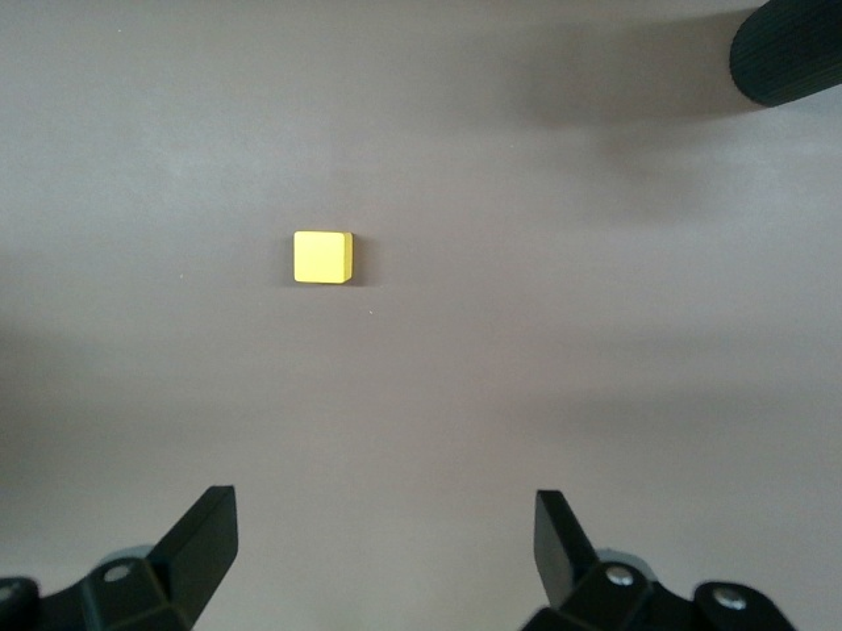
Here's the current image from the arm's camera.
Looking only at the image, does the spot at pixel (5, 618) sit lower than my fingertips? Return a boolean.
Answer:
True
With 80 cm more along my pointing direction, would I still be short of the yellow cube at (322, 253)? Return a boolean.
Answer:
False
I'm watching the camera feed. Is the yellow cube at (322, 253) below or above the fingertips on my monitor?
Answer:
Above
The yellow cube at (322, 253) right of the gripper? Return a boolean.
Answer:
False
